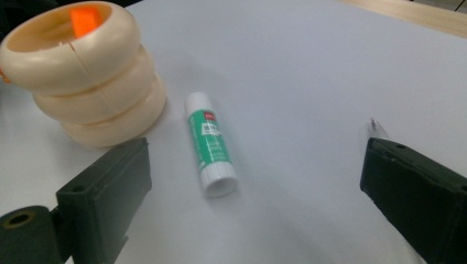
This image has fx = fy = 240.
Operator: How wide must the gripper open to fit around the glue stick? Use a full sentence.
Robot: A gripper closing on the glue stick needs an opening of about 0.8 in.
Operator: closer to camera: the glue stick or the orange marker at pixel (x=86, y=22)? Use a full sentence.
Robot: The glue stick and the orange marker at pixel (x=86, y=22) differ in depth, and the closer of them is the glue stick.
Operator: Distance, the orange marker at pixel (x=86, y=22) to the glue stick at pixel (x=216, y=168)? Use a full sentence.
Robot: The direct distance between the orange marker at pixel (x=86, y=22) and the glue stick at pixel (x=216, y=168) works out to 6.7 in.
